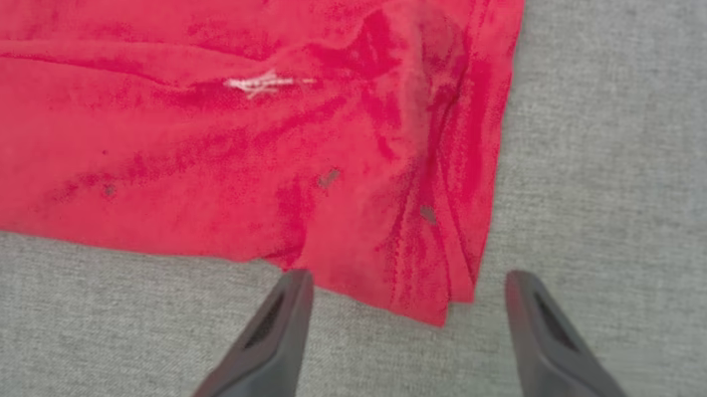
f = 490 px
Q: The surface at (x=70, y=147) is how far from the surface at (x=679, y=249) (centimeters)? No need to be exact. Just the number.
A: 19
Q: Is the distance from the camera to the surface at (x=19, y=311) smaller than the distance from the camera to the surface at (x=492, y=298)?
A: no
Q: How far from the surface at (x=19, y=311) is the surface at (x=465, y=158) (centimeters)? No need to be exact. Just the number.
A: 15
